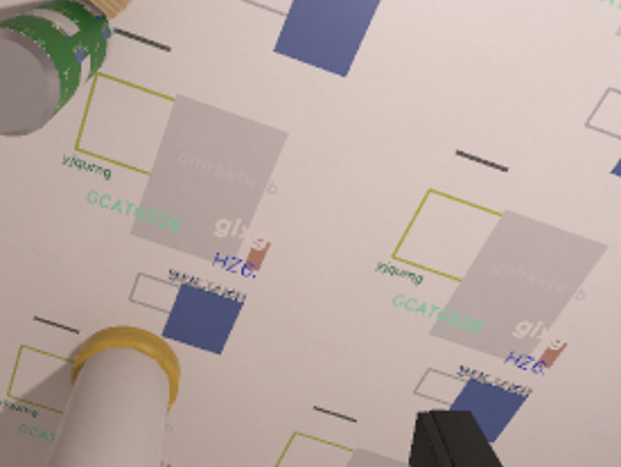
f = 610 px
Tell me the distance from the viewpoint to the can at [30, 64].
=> 26.0 cm
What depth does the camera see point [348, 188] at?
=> 45.4 cm
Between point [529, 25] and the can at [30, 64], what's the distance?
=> 31.0 cm
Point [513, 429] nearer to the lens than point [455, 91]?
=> no
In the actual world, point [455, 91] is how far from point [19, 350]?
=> 40.0 cm
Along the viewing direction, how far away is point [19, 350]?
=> 49.6 cm
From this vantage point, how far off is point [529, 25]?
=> 41.2 cm
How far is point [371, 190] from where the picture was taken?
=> 45.6 cm
